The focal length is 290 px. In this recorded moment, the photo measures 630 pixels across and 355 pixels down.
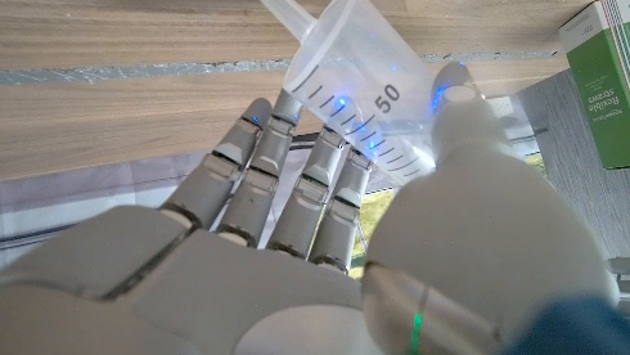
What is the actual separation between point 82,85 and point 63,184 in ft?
0.837

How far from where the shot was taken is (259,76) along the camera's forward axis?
304 mm

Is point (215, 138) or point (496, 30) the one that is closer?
point (496, 30)

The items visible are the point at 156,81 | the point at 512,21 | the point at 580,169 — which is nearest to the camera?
the point at 156,81

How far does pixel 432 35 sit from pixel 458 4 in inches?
1.79

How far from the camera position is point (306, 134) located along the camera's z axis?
1.912 feet

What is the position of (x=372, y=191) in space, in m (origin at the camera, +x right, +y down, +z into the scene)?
(0.123, 0.027, 0.608)

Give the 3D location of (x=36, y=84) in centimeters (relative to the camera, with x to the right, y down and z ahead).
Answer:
(-20.9, -6.5, 22.5)

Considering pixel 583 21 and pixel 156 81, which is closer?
pixel 156 81

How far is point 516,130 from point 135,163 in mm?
937

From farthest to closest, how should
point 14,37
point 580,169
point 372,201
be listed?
point 580,169 > point 372,201 > point 14,37

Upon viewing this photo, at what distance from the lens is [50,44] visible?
19.3cm

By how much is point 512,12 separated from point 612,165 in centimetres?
23.8

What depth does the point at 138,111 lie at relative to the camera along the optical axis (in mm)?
308

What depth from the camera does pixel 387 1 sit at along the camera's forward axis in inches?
9.53

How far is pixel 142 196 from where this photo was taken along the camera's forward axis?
0.452 metres

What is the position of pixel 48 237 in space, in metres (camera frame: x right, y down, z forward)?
(-0.359, 0.075, 0.400)

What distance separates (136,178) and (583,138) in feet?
6.388

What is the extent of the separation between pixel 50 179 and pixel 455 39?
56.6cm

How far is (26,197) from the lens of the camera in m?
0.401

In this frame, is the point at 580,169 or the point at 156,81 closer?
the point at 156,81

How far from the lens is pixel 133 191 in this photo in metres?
0.449

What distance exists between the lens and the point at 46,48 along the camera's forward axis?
0.639 feet
